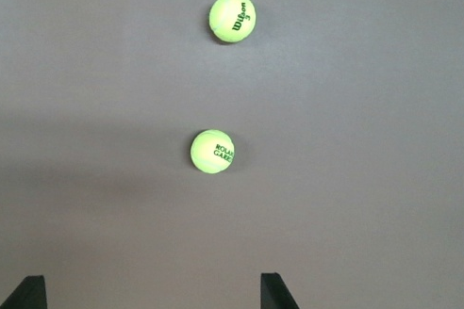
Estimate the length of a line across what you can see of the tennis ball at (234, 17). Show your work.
Real size ≈ 6.5 cm
Endpoints: (209, 17), (255, 17)
Size in the image = 255 − 209 = 46 px
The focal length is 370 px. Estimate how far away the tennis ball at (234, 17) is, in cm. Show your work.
Depth = focal length × real size / size in the image = 370 × 6.5 / 46 = 52.3 cm
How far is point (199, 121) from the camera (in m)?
0.603
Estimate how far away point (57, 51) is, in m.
0.586
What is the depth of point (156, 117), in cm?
60.3
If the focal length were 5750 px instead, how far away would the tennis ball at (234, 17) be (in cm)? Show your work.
Depth = focal length × real size / size in the image = 5750 × 6.5 / 46 = 812.5 cm
